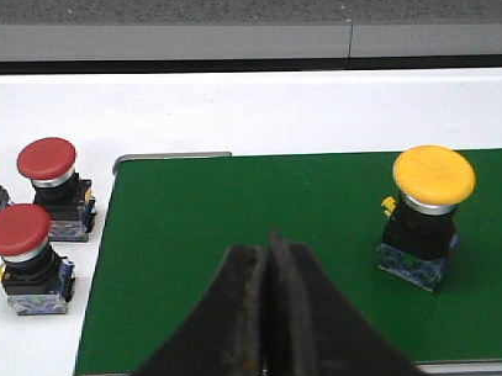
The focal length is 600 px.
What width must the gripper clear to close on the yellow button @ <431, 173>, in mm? about 39 mm
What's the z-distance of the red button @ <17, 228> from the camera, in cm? about 35.5 cm
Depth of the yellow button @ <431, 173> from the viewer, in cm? about 29.8 cm
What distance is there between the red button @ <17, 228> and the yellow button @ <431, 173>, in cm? about 23.5 cm
